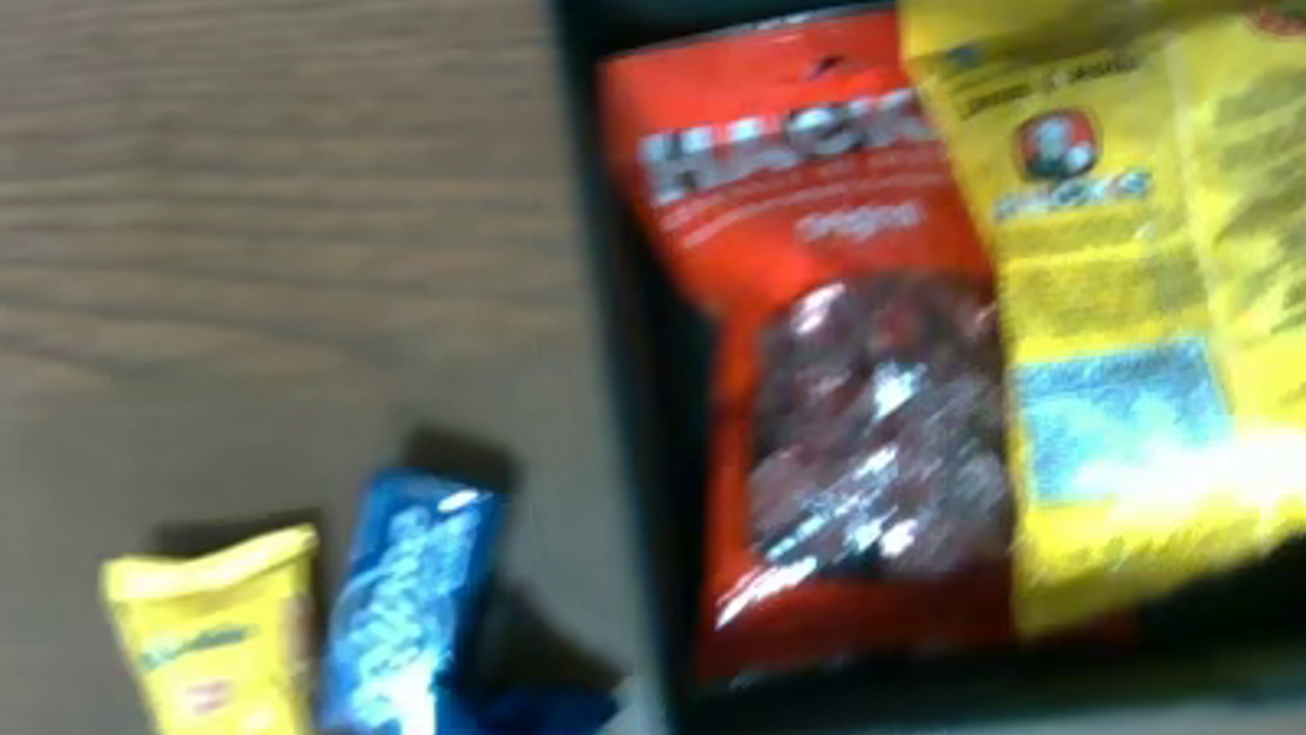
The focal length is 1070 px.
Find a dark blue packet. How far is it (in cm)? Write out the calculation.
Location: (426, 514)
Endpoints: (341, 595), (464, 626)
Size in the image = sqrt((464 - 341)^2 + (626 - 595)^2) = 127 px
True size: about 3.6 cm
Depth = focal length * true size / size in the image = 1070 * 3.6 / 127 = 30.3 cm
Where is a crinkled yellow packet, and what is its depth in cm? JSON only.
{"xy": [1150, 86], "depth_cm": 23.5}
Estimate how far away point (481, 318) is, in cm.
31.8
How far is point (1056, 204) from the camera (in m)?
0.24
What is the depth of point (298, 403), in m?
0.33
